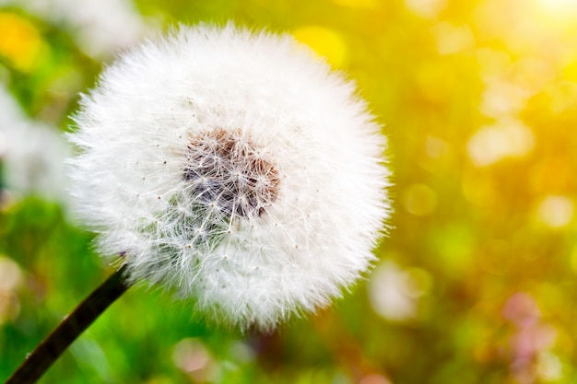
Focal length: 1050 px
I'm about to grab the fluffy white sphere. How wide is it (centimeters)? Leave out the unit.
4.4

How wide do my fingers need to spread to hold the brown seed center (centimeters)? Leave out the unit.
1.4

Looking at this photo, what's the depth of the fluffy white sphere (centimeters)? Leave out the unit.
14.0

